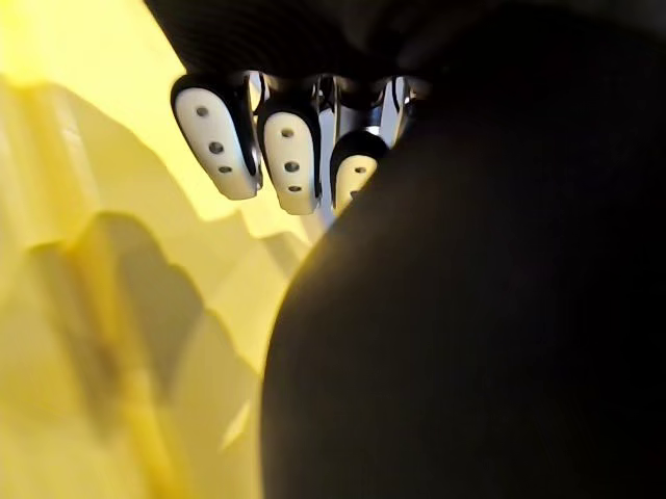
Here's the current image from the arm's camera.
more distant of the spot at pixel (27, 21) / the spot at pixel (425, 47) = the spot at pixel (27, 21)
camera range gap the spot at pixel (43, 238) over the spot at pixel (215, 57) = 5.5 centimetres
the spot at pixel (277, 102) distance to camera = 9.2 centimetres
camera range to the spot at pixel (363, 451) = 7.5 centimetres
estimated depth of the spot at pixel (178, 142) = 18.6 centimetres
